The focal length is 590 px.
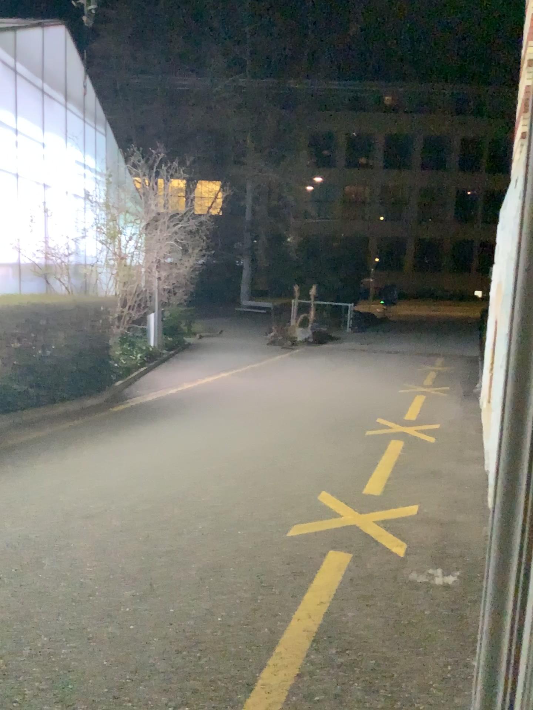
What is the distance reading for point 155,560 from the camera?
365 cm

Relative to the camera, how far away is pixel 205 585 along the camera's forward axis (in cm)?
337

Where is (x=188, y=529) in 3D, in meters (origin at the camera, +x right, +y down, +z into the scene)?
(-0.54, 1.28, 4.12)

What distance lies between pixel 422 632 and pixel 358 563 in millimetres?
765

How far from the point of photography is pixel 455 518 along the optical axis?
4.35 meters

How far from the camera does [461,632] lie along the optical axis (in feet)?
9.70

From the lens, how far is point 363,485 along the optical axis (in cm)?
499

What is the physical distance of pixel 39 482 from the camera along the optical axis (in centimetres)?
495

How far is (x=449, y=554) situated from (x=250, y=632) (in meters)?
1.53

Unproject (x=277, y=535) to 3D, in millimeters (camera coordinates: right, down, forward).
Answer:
(84, 1302, 4070)

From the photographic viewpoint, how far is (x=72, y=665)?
8.67ft

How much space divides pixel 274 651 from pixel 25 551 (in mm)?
1825

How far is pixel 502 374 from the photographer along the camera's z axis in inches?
35.4

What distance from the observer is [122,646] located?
2.79 meters

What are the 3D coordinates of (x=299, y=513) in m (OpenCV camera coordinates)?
(0.26, 1.25, 4.44)
